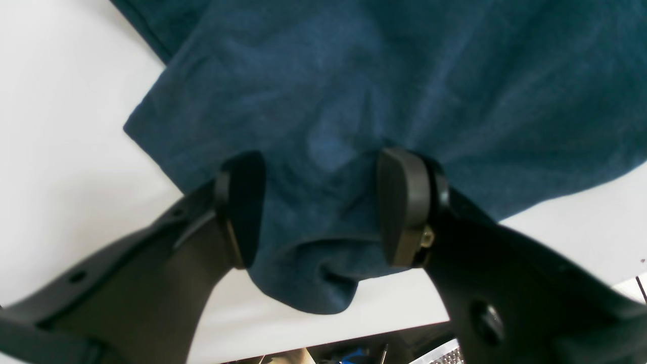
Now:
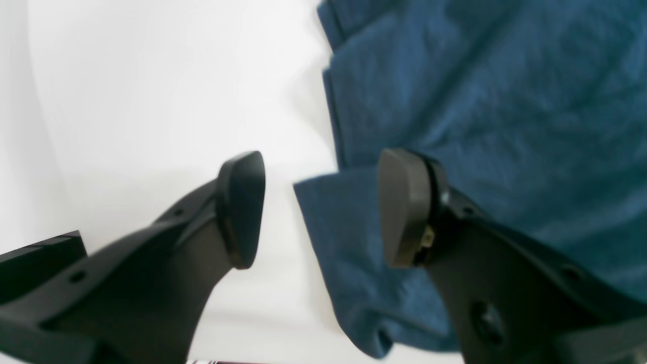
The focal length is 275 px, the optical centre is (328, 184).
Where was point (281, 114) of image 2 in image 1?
[39, 50]
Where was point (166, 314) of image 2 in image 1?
on the gripper
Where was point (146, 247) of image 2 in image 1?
on the gripper
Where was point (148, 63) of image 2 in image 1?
out of view
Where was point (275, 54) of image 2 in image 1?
out of view
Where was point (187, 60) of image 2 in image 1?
out of view
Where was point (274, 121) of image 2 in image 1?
[36, 64]
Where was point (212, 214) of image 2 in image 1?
on the gripper
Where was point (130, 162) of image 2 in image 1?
out of view
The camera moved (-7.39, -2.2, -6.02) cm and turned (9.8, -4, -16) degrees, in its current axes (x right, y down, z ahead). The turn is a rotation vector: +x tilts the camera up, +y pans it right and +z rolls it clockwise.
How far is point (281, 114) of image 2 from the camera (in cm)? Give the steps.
Match in image 1: (39, 50)
Lens distortion: too large to triangulate
Estimated depth: about 21.1 cm
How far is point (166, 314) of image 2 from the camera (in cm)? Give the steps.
Match in image 1: it moves with the camera, so can't triangulate
Estimated depth: about 6.8 cm
